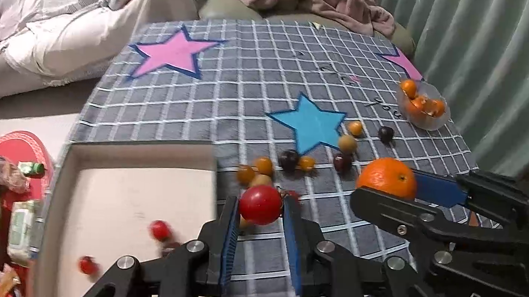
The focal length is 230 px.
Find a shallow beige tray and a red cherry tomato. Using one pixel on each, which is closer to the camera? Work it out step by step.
Shallow beige tray: pixel (112, 189), depth ≈ 23.8 cm
Red cherry tomato: pixel (260, 205), depth ≈ 11.2 cm
Compare the depths: 11.2 < 23.8
Answer: red cherry tomato
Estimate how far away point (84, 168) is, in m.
0.249
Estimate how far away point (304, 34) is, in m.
0.541
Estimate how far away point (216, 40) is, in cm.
48.2
